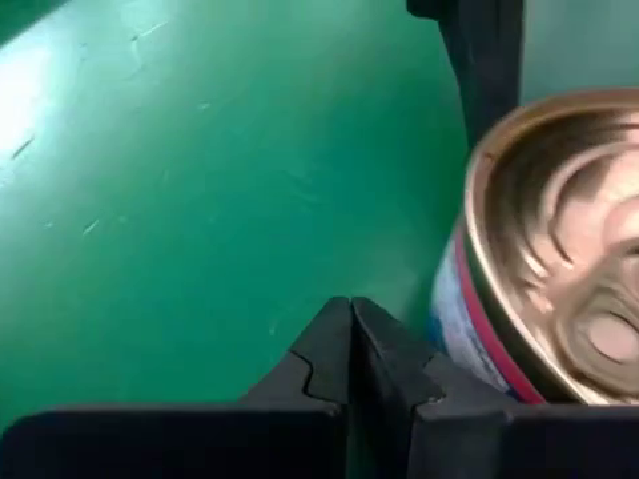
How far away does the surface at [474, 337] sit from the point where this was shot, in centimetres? 7.8 cm
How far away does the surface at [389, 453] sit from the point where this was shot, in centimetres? 7.2 cm
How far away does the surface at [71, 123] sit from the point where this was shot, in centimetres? 13.9 cm
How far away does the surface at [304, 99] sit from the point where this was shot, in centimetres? 14.5 cm
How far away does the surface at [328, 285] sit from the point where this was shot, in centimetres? 11.1 cm
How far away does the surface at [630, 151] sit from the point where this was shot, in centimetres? 9.2 cm
